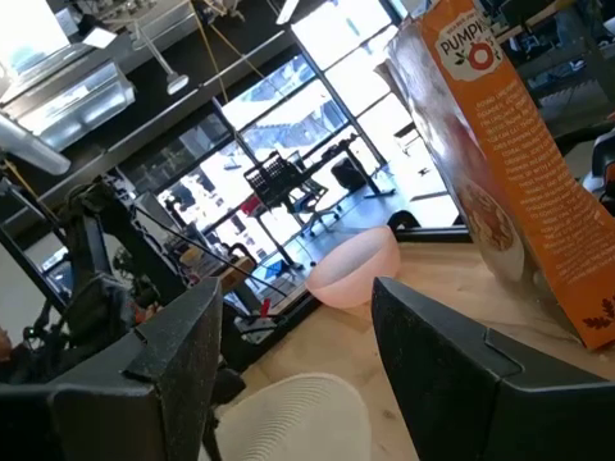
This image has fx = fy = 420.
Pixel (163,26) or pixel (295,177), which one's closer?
Pixel (163,26)
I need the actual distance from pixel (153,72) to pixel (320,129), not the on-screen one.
6 feet
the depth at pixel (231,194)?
14 feet
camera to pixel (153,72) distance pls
13 feet
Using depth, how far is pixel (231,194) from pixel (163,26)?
5 feet
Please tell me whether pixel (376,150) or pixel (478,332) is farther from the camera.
Pixel (376,150)
